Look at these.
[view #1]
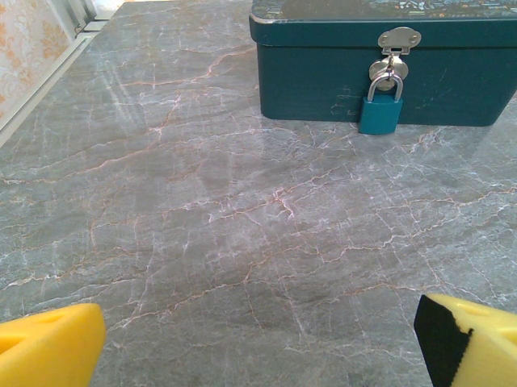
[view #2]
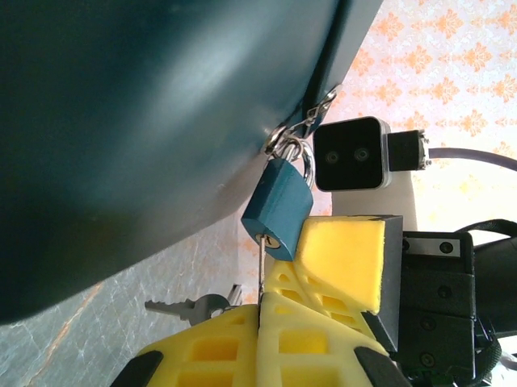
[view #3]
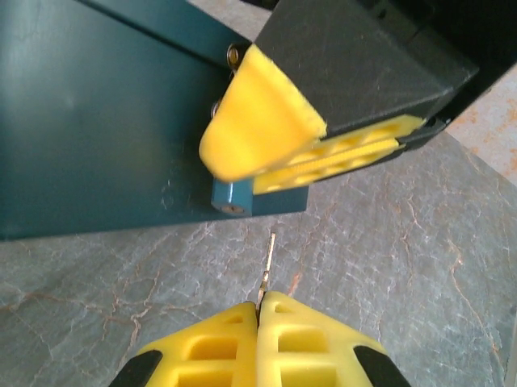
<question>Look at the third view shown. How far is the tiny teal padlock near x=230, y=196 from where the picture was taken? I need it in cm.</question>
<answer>10.0 cm.</answer>
